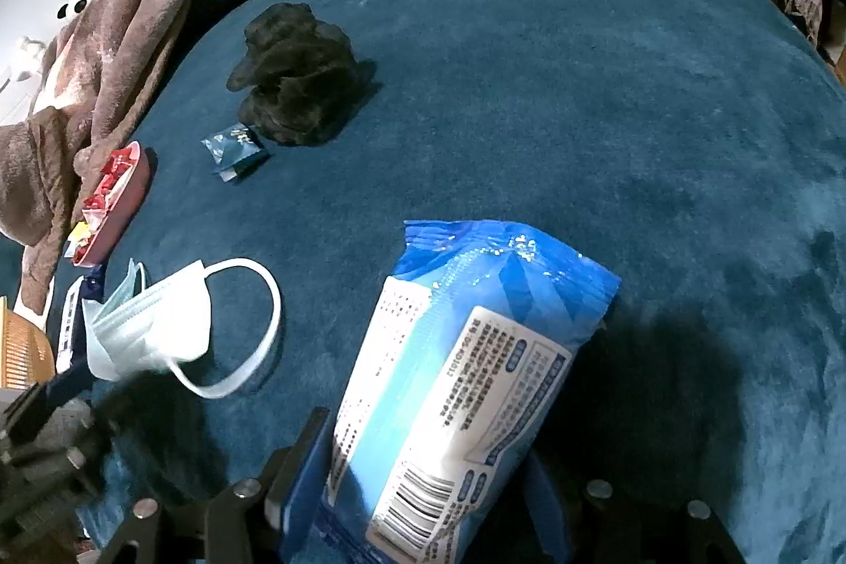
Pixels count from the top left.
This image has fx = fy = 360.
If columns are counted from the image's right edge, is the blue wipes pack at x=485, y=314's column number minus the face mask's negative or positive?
Negative
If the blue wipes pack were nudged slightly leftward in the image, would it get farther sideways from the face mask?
No
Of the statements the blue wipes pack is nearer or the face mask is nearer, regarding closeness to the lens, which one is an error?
The face mask is nearer
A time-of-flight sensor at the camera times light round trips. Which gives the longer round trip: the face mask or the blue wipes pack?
The face mask
